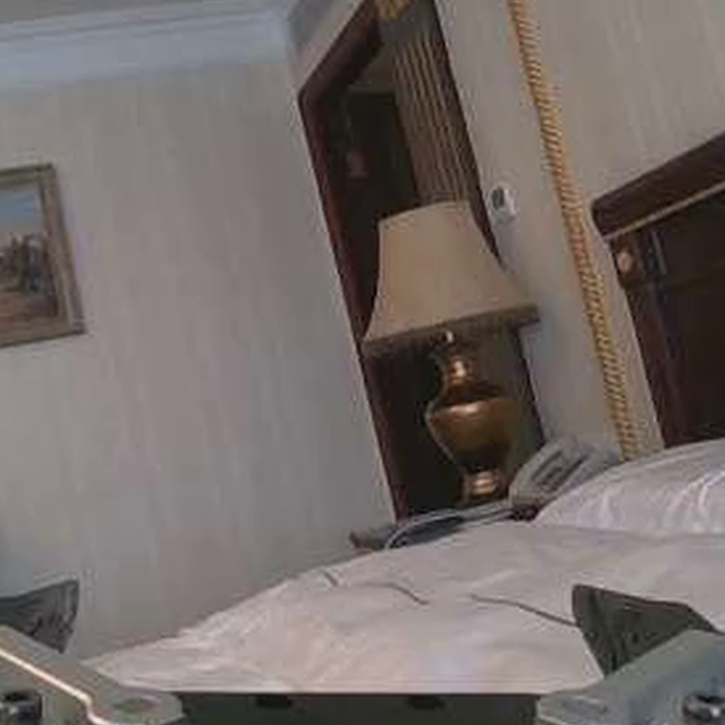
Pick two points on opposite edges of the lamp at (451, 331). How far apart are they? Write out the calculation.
Actual size ≈ 59.0 cm
Endpoints: (381, 224), (513, 427)
Apparent size = √((513 - 381)² + (427 - 224)²) = 242 px
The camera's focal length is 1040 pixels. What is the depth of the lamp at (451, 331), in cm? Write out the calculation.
Depth = focal length · actual size / apparent size = 1040 · 59.0 / 242 = 253.6 cm
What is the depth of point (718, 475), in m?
1.451
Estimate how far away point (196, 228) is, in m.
3.771
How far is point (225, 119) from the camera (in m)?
3.858
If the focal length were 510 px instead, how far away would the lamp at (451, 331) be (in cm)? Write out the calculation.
Depth = focal length · actual size / apparent size = 510 · 59.0 / 242 = 124.3 cm
